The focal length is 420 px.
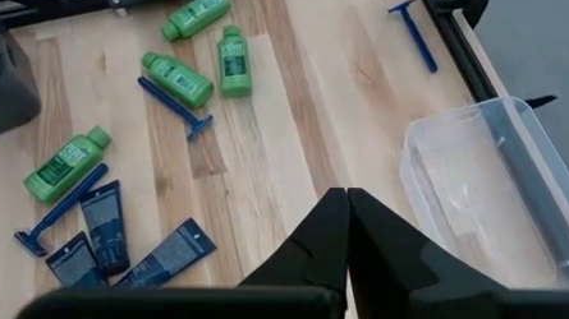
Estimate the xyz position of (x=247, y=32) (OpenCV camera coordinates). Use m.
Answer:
(-0.051, -0.176, 0.569)

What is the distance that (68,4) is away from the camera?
1.888ft

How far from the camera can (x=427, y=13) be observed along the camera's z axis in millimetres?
566

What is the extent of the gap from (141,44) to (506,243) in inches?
20.38

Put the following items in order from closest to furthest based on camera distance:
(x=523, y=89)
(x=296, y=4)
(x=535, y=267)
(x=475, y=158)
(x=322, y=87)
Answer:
(x=535, y=267), (x=475, y=158), (x=322, y=87), (x=296, y=4), (x=523, y=89)

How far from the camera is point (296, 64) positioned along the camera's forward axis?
21.49 inches

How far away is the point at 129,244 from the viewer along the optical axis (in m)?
0.465

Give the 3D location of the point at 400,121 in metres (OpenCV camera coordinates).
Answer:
(0.145, -0.047, 0.507)

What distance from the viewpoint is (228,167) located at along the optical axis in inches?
19.45

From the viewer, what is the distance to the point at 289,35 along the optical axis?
22.19 inches

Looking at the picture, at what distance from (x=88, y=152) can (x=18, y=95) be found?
0.118m

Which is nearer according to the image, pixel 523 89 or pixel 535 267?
pixel 535 267

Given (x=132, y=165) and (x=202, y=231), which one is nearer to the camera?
(x=202, y=231)

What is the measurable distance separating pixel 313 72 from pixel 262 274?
0.494 meters

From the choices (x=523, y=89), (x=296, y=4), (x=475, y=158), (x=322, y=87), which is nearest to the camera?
(x=475, y=158)

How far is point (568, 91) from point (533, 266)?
55.24 inches

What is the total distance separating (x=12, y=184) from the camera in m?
0.496

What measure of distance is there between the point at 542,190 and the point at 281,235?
28.6cm

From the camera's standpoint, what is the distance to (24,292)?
0.450m

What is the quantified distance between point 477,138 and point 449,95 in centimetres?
6.7

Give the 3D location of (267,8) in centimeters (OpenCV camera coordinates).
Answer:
(-2.3, -21.7, 58.5)

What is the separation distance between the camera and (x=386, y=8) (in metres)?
0.575

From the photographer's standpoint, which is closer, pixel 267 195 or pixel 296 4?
pixel 267 195
